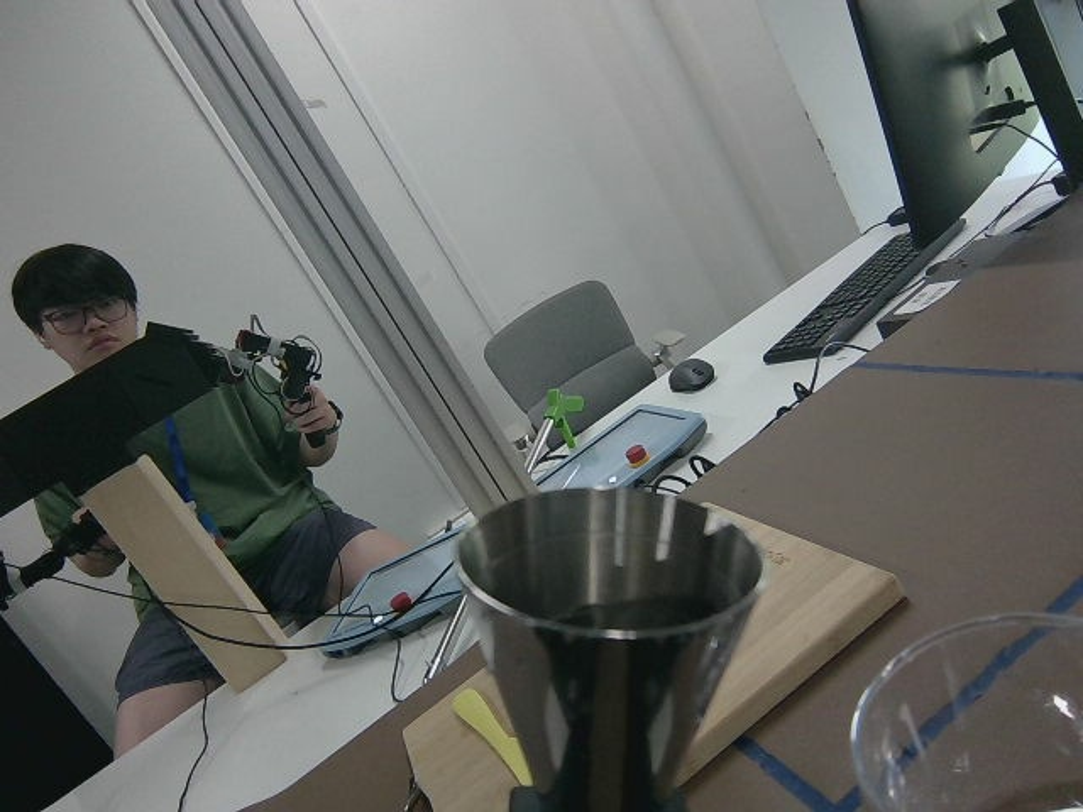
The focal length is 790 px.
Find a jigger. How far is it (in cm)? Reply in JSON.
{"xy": [611, 596], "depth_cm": 20.0}
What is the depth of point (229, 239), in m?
2.42
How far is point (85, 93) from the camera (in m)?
2.27
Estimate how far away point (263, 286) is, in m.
2.46
